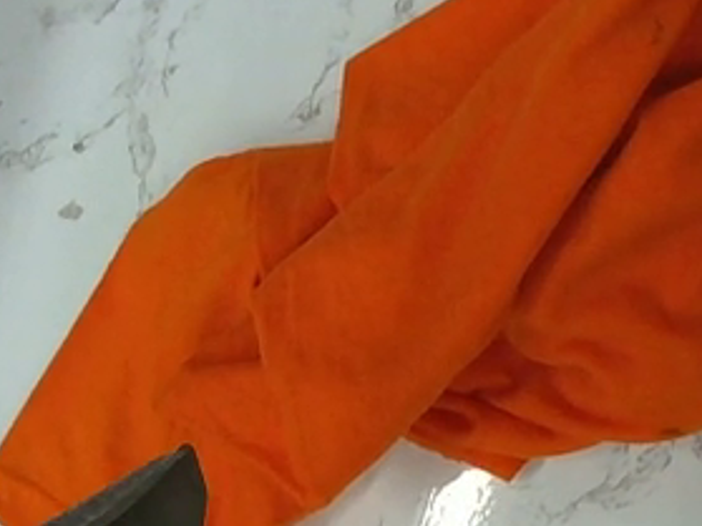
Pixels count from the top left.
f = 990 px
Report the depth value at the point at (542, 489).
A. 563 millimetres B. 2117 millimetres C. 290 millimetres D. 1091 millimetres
C. 290 millimetres
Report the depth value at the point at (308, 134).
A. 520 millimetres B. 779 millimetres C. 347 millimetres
C. 347 millimetres
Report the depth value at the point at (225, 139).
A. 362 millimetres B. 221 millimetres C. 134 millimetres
A. 362 millimetres
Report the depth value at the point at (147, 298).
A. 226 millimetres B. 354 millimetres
B. 354 millimetres
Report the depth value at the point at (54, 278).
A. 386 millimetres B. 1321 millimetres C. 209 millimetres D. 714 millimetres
A. 386 millimetres
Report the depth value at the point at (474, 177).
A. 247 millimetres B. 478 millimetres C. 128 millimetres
A. 247 millimetres
